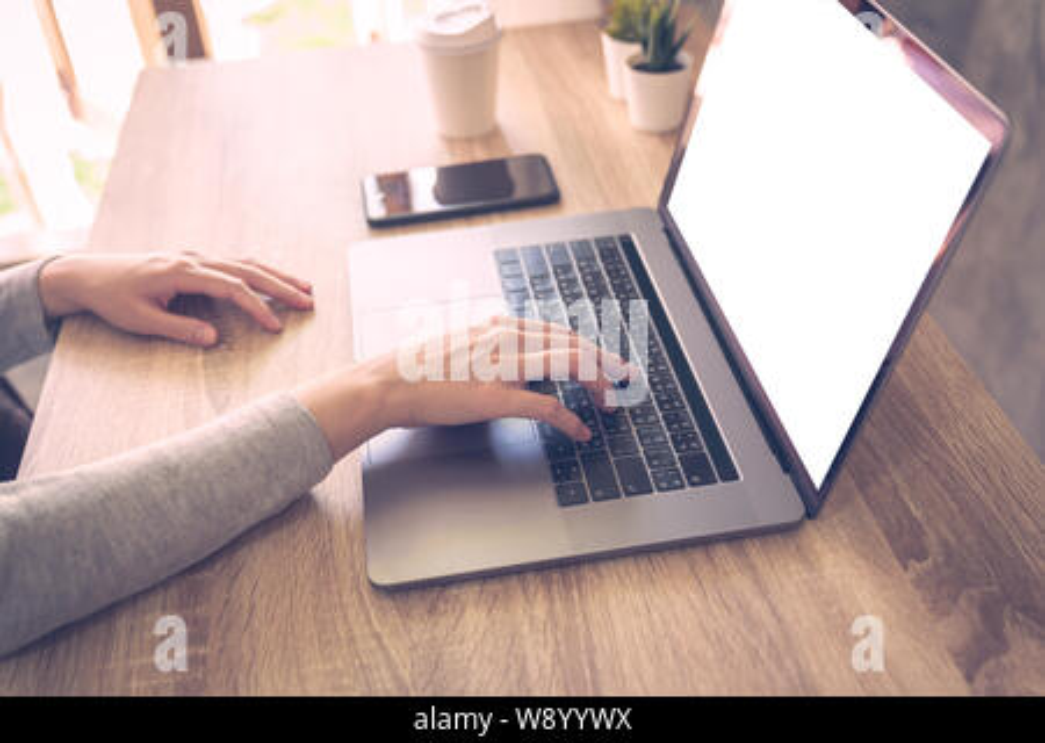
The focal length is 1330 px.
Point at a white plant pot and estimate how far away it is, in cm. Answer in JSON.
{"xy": [658, 96], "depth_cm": 110.6}
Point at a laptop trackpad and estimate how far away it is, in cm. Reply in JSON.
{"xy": [451, 439], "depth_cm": 81.8}
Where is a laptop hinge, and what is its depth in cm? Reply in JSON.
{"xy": [734, 368], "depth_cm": 84.1}
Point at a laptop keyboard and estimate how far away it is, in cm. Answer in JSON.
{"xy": [660, 398], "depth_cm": 82.7}
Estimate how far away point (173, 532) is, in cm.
75.2
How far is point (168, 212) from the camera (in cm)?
104.7
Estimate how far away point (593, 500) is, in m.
0.772
